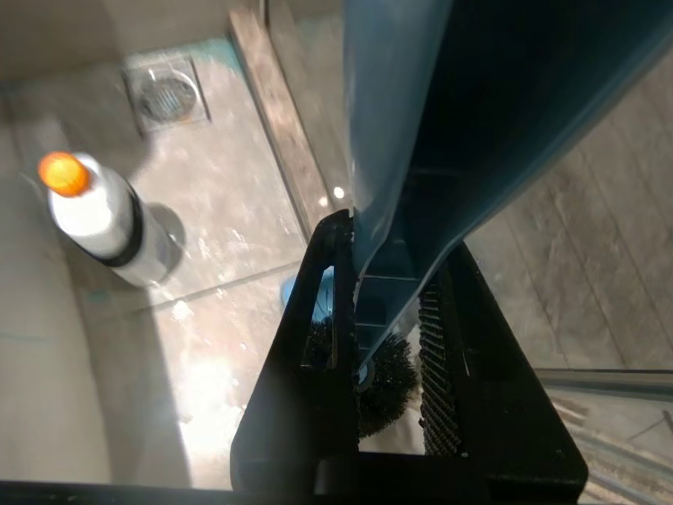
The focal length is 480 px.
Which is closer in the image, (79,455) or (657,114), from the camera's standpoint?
(79,455)

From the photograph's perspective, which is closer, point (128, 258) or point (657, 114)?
point (128, 258)

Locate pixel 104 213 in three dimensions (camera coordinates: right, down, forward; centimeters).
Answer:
(-18.7, -3.2, 38.4)

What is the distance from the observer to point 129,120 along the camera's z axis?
59.7 centimetres

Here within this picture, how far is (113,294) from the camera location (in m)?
0.547

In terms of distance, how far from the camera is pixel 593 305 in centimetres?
57.8

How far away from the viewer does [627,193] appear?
627 millimetres

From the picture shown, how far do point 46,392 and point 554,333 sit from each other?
1.772 feet

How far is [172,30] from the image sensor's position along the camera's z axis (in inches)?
22.05

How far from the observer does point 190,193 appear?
590 millimetres

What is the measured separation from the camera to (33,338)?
1.431 feet

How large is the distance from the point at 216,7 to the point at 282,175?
20.7 centimetres

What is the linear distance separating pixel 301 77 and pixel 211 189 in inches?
6.95

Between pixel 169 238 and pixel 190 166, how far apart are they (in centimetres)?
10.1

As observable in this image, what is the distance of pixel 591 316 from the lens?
57.4 centimetres

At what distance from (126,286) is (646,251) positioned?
0.640 metres

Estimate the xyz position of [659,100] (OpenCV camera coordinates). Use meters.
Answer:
(0.461, -0.217, 0.676)

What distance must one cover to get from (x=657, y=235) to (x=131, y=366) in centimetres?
66.5

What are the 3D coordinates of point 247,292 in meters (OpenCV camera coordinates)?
(-0.109, 0.047, 0.579)

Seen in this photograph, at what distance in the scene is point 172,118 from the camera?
60.6 centimetres
